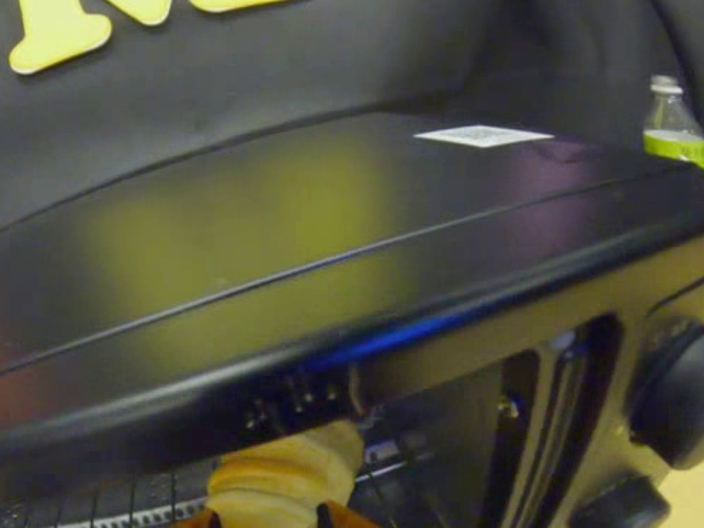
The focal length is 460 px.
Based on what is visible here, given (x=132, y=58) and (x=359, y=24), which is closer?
(x=132, y=58)

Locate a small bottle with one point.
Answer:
[673,124]

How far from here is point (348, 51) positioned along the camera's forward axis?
45.6cm

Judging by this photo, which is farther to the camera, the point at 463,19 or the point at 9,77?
the point at 463,19

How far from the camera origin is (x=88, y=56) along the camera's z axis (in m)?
0.367

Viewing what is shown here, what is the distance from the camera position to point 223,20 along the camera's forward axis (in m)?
0.408

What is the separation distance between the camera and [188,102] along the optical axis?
0.413 metres

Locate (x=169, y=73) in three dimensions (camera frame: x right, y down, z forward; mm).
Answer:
(-171, -232, 400)

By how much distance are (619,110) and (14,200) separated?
851mm

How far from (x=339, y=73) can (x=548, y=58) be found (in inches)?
13.12

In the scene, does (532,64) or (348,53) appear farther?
(532,64)

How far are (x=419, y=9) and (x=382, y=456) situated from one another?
0.545 m

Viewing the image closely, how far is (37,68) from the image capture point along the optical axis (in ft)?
1.139

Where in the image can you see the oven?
[203,284]

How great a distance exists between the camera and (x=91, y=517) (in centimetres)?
15.1

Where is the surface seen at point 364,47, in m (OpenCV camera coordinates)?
(0.025, -0.282, 0.461)

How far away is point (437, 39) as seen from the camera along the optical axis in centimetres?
48.6

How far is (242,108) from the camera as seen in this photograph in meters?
0.433

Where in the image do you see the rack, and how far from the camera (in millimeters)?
(90,518), 151 millimeters

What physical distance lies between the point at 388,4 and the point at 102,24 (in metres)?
0.316
